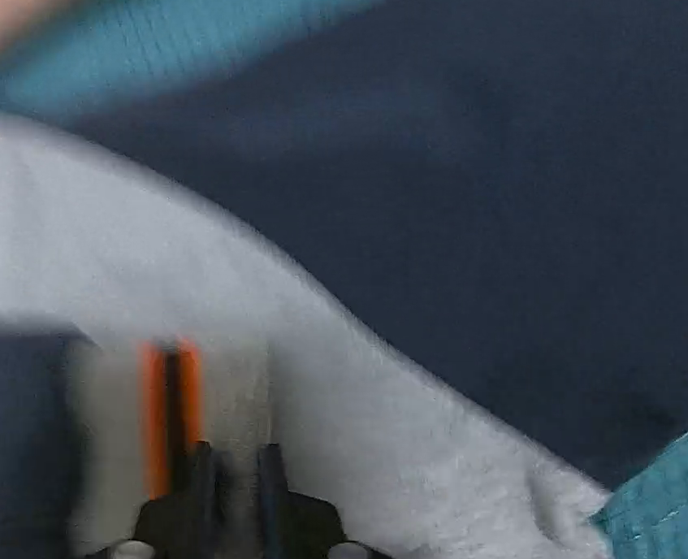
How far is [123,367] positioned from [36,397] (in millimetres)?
31

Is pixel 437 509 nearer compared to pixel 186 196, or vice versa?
pixel 437 509

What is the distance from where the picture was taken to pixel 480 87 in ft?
0.508

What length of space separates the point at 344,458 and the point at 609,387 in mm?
74

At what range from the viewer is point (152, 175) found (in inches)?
5.69

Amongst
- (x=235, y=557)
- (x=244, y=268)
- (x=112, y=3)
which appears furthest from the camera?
(x=112, y=3)

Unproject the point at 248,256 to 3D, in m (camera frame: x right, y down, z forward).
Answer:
(-0.025, -0.006, 0.132)

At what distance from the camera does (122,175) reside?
0.476ft

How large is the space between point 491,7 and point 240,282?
151 millimetres

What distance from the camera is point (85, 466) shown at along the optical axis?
114 mm

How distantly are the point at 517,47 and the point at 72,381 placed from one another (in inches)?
7.43

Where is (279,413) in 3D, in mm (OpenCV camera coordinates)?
(-15, 32, 116)

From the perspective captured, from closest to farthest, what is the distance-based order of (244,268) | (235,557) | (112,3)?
(235,557) → (244,268) → (112,3)

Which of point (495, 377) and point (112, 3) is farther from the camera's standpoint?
point (112, 3)

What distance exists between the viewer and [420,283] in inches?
4.93

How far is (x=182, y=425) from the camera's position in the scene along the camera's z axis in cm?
11.5

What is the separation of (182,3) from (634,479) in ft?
0.840

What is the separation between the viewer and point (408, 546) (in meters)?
0.102

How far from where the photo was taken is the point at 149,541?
73 mm

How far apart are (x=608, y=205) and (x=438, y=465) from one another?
9.1 cm

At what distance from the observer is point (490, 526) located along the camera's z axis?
0.102 metres

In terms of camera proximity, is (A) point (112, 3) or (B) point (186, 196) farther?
(A) point (112, 3)

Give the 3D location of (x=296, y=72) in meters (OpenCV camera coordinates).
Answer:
(-0.013, -0.070, 0.160)
